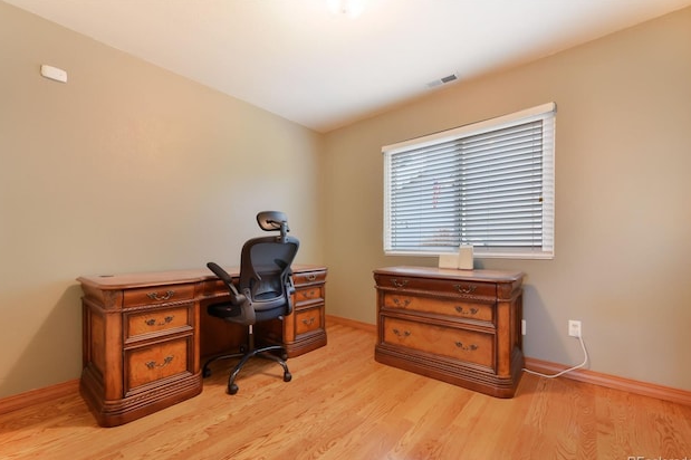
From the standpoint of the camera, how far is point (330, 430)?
1.57 m

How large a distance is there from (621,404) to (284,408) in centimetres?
210

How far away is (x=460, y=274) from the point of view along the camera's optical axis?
2200 millimetres

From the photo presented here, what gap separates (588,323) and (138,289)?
304 centimetres

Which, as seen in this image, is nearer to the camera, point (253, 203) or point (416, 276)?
point (416, 276)

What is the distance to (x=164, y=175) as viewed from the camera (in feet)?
7.98

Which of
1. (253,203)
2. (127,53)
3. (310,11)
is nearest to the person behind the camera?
(310,11)

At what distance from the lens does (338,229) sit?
3.73 meters

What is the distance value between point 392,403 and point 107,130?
279cm

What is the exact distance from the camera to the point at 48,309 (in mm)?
1868

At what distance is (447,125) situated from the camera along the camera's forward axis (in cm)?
282

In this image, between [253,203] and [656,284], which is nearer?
[656,284]

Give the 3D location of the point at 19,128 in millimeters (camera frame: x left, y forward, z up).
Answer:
(2036, 1795, 628)

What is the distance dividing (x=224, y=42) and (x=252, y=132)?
3.35 feet

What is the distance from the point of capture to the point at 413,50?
2228mm

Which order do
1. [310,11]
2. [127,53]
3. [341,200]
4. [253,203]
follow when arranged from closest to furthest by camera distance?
1. [310,11]
2. [127,53]
3. [253,203]
4. [341,200]

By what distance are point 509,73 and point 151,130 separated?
9.91 feet

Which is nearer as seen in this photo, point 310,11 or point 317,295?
point 310,11

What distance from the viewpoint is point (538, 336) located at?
2.30 metres

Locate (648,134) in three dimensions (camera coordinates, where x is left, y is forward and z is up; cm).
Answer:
(-199, 194, 63)

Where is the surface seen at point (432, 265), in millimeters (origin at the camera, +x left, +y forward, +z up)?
(-868, 2903, -356)

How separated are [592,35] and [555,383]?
2.49 metres

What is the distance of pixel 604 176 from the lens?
2079 millimetres
